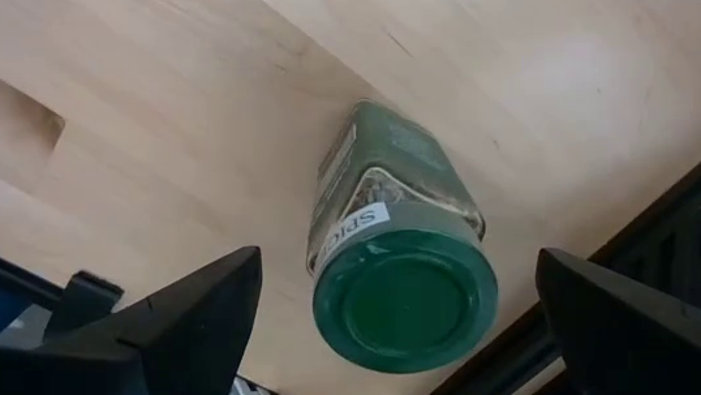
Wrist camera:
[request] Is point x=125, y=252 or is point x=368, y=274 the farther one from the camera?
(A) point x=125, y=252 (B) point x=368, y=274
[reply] A
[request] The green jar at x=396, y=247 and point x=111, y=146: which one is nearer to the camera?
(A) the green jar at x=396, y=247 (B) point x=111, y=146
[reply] A
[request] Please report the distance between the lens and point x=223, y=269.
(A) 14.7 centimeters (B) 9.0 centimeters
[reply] B
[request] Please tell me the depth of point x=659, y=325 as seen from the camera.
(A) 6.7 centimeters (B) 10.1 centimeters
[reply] A
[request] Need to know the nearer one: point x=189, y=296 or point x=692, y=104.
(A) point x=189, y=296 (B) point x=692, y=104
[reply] A
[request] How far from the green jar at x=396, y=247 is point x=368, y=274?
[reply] 0.9 centimeters
